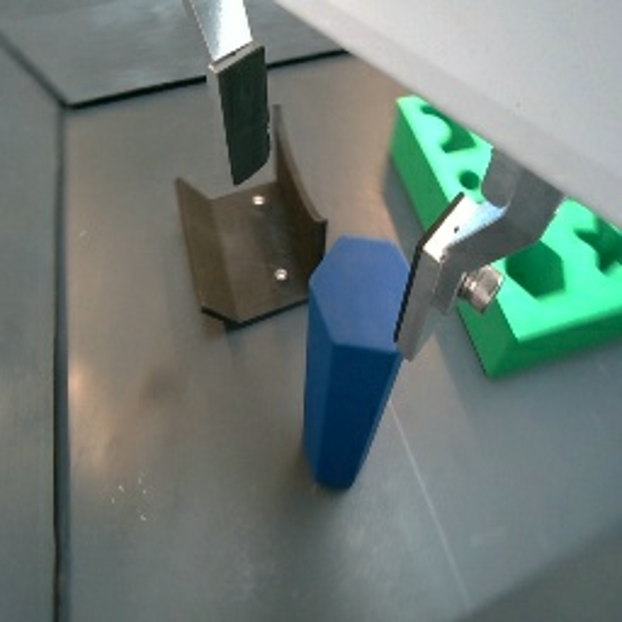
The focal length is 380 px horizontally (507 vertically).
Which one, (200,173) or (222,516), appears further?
(200,173)

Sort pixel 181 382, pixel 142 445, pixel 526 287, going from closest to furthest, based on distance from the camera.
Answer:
pixel 142 445, pixel 181 382, pixel 526 287

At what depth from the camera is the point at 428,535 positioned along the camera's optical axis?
0.862 feet

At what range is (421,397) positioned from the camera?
30.8cm

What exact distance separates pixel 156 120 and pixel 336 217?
0.788ft

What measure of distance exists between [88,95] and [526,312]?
499mm

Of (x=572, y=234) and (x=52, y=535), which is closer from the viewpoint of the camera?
(x=52, y=535)

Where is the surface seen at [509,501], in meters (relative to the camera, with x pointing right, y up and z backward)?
(0.149, -0.104, -0.274)

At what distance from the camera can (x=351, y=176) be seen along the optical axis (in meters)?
0.420

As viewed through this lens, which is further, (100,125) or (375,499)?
(100,125)

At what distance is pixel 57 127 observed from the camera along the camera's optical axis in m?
0.432

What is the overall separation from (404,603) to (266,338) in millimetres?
179

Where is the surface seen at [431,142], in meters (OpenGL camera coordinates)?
(0.125, 0.124, -0.369)

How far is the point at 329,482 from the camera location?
26.8cm

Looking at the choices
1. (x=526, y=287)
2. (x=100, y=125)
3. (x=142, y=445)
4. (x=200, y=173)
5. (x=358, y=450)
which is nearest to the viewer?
(x=358, y=450)

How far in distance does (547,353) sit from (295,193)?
0.775 feet

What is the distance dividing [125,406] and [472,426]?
0.899ft

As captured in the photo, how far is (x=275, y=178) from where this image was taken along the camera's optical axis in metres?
0.396

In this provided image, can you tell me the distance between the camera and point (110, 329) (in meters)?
0.326

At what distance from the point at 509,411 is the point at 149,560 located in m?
0.281

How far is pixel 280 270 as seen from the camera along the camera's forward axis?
34.3 centimetres

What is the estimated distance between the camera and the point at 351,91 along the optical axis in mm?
491

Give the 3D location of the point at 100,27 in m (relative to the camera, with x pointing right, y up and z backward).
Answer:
(-0.242, 0.254, -0.448)
